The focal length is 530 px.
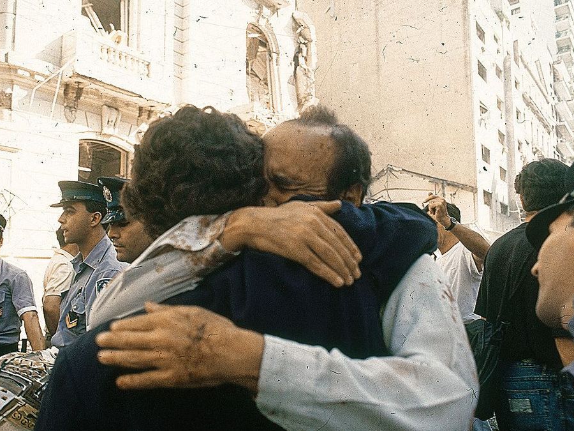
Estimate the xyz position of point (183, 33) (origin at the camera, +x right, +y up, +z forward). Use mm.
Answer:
(-1999, 3524, 10168)

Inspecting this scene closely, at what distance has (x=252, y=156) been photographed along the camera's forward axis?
4.26 ft

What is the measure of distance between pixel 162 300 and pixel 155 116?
918cm

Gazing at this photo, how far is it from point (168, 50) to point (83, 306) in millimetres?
7807

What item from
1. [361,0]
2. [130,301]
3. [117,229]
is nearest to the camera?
[130,301]

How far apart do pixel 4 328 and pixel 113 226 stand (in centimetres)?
171

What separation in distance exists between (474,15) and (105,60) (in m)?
14.8

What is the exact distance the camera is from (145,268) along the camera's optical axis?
1.19 meters

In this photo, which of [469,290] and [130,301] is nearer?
[130,301]

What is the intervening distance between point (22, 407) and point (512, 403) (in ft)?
6.24

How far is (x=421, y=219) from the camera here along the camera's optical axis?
1.37 m

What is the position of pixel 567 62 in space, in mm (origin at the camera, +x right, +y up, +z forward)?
(7156, 3896, 14083)

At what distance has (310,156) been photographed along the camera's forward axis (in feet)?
4.38

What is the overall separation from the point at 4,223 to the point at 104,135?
4.88 m

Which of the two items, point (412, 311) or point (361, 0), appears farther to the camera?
point (361, 0)

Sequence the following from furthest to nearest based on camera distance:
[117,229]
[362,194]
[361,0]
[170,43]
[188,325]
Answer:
[361,0]
[170,43]
[117,229]
[362,194]
[188,325]

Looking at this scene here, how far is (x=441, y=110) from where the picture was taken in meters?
20.4

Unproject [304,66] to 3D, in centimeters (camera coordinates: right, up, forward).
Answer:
(42, 366, 1312)

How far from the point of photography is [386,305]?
126 centimetres

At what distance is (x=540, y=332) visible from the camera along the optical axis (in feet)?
7.40

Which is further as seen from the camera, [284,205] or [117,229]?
[117,229]

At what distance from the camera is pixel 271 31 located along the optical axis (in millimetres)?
11941

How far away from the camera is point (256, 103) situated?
1034cm
